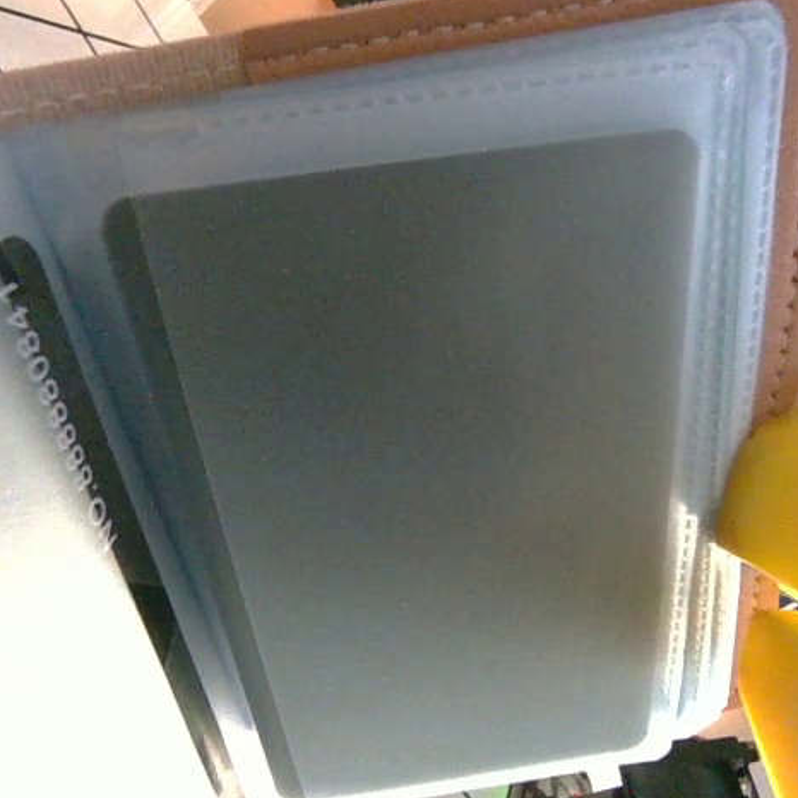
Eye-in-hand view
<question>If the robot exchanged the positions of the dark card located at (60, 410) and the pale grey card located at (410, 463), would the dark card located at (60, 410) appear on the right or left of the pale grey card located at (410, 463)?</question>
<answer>right</answer>
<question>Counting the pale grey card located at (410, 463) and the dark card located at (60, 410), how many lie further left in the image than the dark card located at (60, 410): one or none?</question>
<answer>none</answer>
